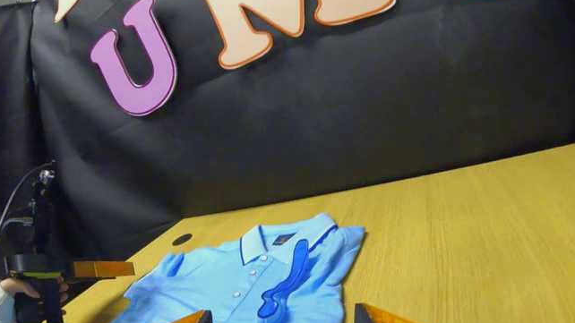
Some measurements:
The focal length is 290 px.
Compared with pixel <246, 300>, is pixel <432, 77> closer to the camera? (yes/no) No.
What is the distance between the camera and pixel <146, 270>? That's 0.471 m.
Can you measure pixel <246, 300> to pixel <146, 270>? Close to 0.284 m.
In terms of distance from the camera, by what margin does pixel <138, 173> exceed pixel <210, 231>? Around 0.116 m deeper.
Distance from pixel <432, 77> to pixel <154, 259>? My estimate is 0.665 m.
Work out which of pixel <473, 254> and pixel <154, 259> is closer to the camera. Pixel <473, 254> is nearer the lens.
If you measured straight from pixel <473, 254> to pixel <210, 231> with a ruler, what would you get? About 0.511 m, straight-line.
